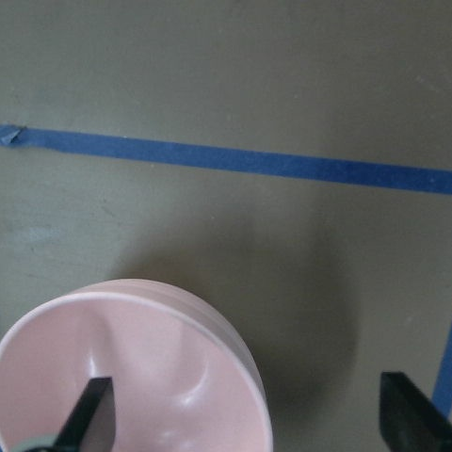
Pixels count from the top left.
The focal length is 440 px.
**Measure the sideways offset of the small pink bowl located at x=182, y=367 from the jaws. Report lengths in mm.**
Left 27 mm

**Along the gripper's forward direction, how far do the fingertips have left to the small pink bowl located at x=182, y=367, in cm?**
Approx. 5.7 cm

